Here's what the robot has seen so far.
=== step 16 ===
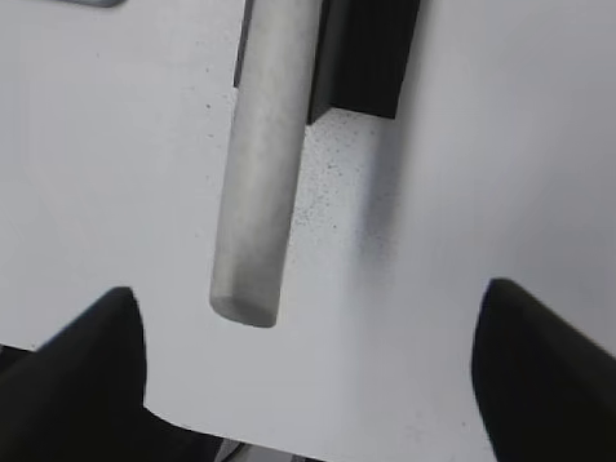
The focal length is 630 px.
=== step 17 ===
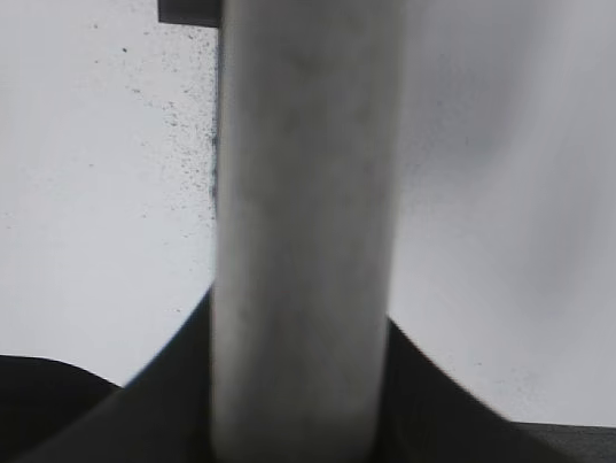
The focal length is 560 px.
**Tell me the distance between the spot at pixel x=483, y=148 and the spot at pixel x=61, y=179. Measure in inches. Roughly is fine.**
6 inches

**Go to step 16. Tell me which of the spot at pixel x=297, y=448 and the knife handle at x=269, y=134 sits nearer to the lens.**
The knife handle at x=269, y=134

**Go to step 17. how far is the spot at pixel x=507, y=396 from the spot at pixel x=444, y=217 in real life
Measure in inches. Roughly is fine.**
5 inches

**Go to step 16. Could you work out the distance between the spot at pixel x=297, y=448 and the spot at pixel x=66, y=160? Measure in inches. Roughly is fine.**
8 inches

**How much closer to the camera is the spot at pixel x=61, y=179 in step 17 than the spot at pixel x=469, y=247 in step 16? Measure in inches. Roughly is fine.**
4 inches

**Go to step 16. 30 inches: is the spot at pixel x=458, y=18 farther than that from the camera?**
No

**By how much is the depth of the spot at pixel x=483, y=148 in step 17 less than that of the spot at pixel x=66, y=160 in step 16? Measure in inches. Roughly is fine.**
4 inches

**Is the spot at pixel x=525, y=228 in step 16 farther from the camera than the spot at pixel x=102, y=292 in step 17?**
Yes

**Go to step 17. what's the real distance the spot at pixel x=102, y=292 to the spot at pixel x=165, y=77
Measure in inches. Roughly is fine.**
4 inches

